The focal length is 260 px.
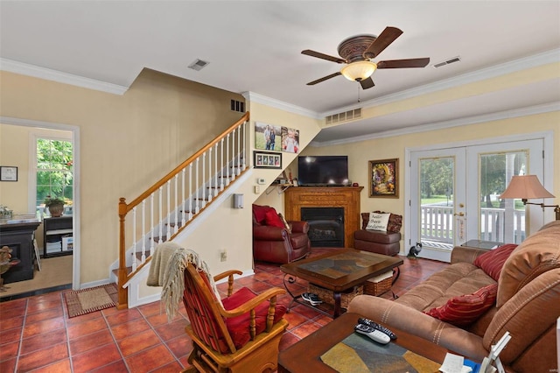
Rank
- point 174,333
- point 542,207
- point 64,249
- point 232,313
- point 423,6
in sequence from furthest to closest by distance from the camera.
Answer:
point 64,249 > point 542,207 > point 174,333 > point 423,6 > point 232,313

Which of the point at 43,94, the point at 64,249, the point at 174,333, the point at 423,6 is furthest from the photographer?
the point at 64,249

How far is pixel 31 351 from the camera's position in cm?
223

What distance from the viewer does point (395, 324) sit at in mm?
1606

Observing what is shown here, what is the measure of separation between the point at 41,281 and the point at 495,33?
642cm

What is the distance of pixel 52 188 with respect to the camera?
5.58 metres

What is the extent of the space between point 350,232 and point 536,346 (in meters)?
4.88

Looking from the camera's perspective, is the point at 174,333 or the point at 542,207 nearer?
the point at 174,333

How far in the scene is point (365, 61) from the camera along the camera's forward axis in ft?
7.73

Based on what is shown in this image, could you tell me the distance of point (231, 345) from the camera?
1655mm

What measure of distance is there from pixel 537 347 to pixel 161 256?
79.4 inches

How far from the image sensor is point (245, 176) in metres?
4.14

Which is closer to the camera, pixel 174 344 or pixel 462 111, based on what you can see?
pixel 174 344

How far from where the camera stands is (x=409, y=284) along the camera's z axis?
3.73m

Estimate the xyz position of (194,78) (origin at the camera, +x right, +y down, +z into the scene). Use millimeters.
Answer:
(-1174, -1487, 3549)

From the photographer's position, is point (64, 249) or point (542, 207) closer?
point (542, 207)

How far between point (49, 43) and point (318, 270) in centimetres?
371

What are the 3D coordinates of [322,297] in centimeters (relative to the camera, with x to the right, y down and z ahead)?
(50, 131, 306)

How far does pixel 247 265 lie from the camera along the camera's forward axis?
4.16m

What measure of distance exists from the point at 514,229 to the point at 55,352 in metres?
5.98

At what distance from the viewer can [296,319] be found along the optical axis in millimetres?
2783

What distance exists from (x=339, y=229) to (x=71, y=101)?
5399 mm

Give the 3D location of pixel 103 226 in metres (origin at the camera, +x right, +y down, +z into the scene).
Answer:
(-2.55, 0.58, 3.73)
